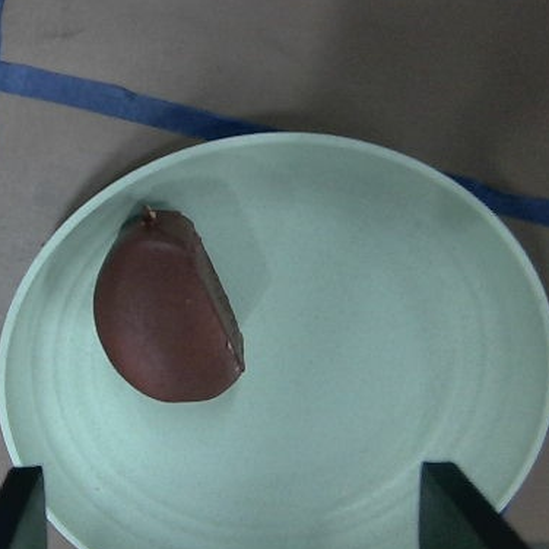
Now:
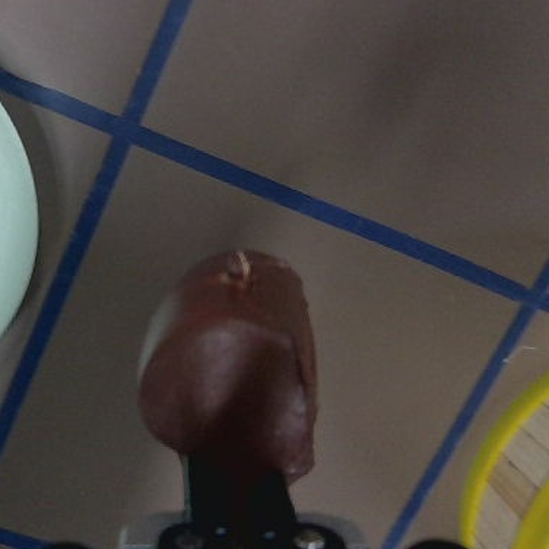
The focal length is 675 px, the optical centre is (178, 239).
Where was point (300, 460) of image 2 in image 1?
moved
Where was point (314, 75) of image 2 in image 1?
out of view
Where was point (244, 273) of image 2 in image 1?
moved
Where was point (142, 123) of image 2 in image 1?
out of view
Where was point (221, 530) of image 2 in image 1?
on the gripper
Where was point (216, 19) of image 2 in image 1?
out of view
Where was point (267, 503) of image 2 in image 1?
on the gripper
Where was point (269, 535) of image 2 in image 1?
on the gripper
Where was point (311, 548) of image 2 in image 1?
on the gripper
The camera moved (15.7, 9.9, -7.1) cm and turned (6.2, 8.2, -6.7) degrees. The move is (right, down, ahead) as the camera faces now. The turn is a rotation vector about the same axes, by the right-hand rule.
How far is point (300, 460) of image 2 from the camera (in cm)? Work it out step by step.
Match in image 1: it moved, so can't triangulate
Depth by eye ≈ 14.5 cm
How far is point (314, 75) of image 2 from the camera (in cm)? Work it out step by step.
Match in image 1: out of view, so can't triangulate
Depth by eye ≈ 33.5 cm
